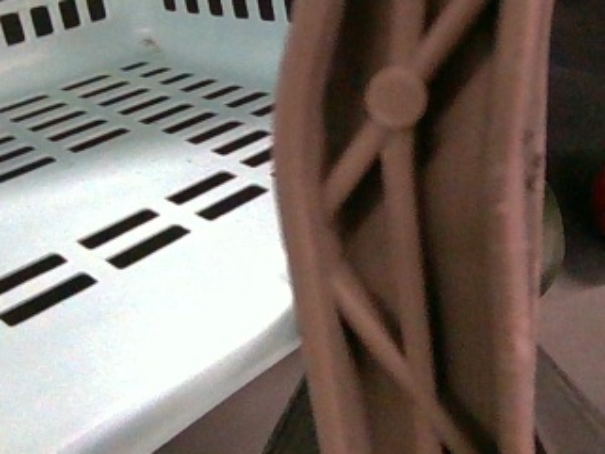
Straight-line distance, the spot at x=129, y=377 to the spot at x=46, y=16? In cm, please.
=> 22.5
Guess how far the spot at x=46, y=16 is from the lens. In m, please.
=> 0.317
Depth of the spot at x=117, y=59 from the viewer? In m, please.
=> 0.340
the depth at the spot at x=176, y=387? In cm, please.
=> 14.1
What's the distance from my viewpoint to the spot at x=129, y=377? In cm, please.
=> 14.2
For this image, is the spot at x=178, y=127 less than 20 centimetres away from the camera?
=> Nope
